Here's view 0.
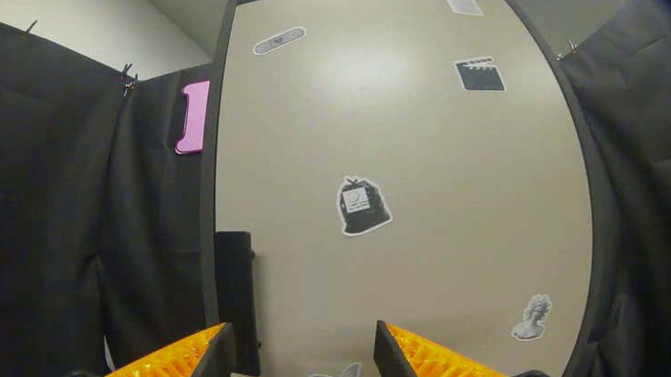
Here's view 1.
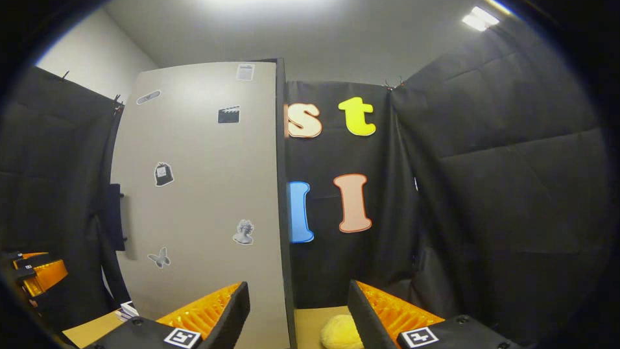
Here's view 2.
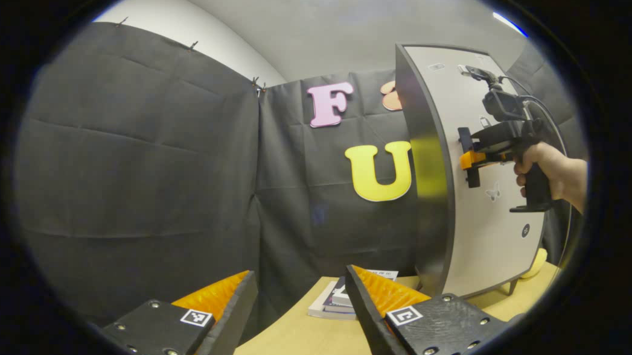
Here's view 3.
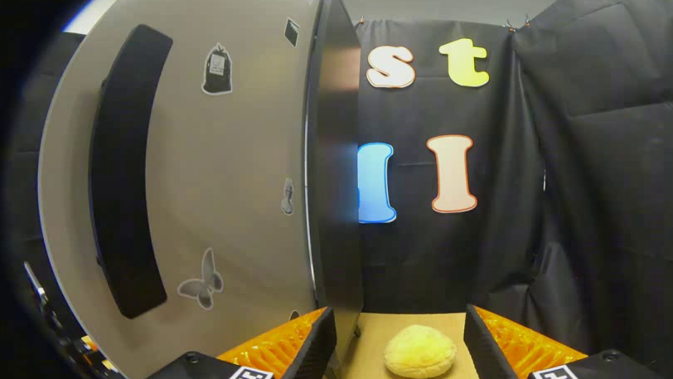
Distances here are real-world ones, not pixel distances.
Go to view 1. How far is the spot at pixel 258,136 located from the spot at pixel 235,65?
I'd say 22.9 cm.
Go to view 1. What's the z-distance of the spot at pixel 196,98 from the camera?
I'd say 37.3 cm.
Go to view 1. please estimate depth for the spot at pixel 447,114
Somewhere near 66.2 cm.
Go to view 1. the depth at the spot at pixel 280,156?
That's 37.2 cm.
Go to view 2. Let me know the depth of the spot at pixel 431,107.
About 39.5 cm.
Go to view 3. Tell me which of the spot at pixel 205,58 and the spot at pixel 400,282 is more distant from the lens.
The spot at pixel 400,282 is further away.
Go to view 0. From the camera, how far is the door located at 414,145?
The camera is 23.7 cm from the door located at 414,145.
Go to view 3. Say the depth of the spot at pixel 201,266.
Looks like 16.7 cm.
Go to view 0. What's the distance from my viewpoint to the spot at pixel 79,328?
About 60.0 cm.
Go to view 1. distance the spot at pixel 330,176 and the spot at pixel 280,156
57.6 cm
